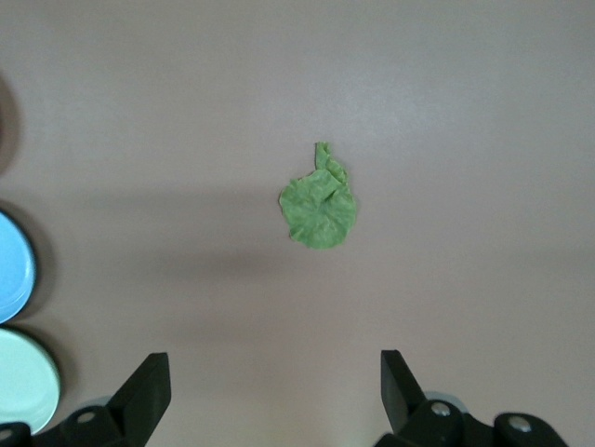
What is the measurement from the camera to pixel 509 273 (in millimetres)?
531

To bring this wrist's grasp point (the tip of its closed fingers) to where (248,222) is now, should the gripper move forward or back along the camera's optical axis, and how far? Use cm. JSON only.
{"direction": "forward", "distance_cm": 35.9}

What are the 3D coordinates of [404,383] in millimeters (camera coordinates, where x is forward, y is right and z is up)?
(120, 35, -53)

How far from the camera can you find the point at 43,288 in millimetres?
552

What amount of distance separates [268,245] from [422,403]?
428 millimetres

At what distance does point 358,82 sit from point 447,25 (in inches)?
5.23

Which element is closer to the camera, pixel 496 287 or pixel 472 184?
pixel 472 184

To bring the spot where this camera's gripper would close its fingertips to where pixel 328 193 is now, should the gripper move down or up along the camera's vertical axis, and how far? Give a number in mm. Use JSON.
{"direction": "up", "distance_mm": 103}

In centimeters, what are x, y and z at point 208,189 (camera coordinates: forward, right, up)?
(51.3, -13.0, 5.1)

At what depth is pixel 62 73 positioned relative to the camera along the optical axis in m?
0.483

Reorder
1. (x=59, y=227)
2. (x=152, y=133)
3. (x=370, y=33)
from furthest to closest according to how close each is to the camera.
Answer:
(x=59, y=227)
(x=152, y=133)
(x=370, y=33)

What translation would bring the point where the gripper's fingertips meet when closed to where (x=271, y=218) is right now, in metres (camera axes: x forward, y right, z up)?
(0.357, -0.030, 0.069)

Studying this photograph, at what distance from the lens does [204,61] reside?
47.7cm

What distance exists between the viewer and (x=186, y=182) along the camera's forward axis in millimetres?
512

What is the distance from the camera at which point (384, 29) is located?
1.520ft

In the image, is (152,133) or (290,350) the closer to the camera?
(152,133)

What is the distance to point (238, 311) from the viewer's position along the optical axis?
55.3 centimetres

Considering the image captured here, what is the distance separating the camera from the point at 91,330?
1.855 feet

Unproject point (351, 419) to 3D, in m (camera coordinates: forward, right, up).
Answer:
(0.591, 0.086, -0.321)

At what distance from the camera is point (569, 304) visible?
1.771 feet

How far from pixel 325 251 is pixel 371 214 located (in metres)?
0.085

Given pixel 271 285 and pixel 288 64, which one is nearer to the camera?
pixel 288 64

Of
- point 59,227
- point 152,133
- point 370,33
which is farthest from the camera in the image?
point 59,227

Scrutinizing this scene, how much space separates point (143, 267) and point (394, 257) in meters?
0.376

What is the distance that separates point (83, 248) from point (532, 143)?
66.3 cm

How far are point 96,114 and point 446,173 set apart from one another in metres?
0.494

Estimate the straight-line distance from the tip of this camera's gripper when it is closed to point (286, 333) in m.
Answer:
0.411
